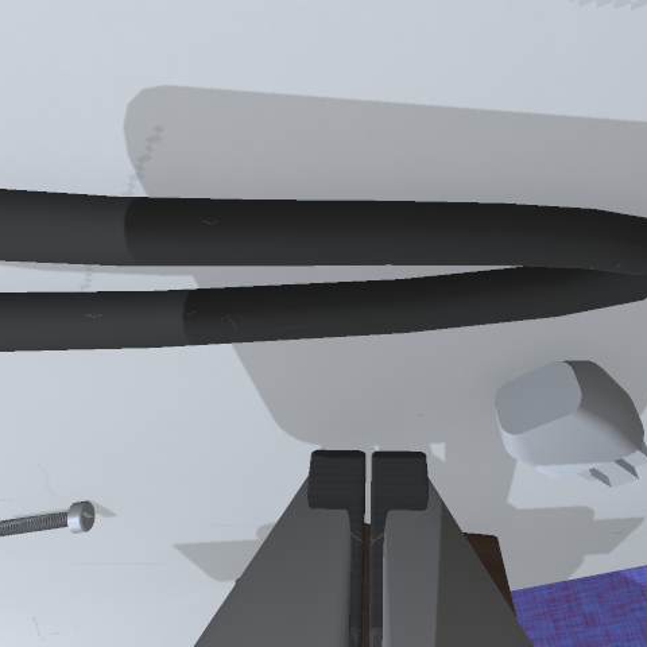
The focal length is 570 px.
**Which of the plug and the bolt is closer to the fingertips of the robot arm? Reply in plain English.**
Go with the plug.

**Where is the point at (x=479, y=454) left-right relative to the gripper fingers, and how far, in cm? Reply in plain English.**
2.2 cm right, more or less.

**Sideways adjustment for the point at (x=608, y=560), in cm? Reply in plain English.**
Maybe 8.7 cm right.

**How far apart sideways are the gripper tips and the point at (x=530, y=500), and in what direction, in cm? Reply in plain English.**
4.0 cm right.

